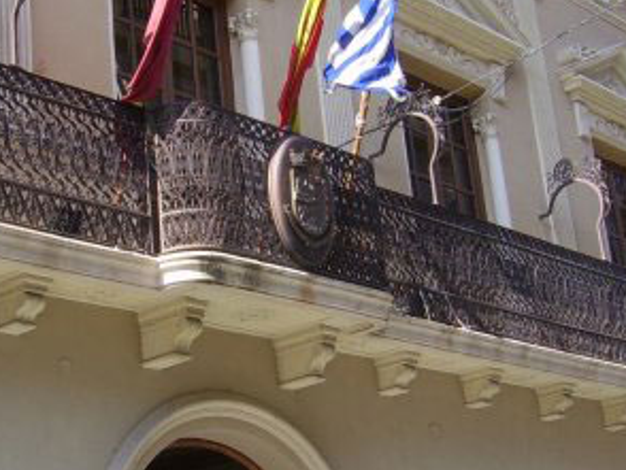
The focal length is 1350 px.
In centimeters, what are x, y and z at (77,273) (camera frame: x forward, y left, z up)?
(751, 132, -21)

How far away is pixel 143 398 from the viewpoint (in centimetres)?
851

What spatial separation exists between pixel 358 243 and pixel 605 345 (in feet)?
11.3

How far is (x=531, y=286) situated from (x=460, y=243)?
0.97 meters

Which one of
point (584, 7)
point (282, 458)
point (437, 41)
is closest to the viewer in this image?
point (282, 458)

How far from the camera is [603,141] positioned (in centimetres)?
1437

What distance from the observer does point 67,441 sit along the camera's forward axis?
7964 millimetres

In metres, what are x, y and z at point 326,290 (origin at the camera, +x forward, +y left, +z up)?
(8.54, -0.09, -0.35)

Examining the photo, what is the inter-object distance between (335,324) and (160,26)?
224cm

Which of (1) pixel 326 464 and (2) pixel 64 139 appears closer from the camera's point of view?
(2) pixel 64 139

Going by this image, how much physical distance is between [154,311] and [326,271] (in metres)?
1.14

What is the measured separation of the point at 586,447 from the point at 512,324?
2101 mm

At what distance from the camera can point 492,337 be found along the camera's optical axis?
1028cm

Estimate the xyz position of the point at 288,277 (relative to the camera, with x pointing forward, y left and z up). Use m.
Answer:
(8.28, 0.15, -0.26)

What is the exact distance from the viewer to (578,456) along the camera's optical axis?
11964 millimetres

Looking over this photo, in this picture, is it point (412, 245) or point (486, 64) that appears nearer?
point (412, 245)

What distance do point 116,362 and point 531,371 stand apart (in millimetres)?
3779

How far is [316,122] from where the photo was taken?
35.5 feet

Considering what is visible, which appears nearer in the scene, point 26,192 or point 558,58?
point 26,192

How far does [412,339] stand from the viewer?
9.64m

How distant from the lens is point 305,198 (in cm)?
862

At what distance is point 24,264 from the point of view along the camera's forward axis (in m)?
7.32

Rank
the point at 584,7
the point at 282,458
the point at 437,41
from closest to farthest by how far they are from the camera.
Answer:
the point at 282,458 → the point at 437,41 → the point at 584,7
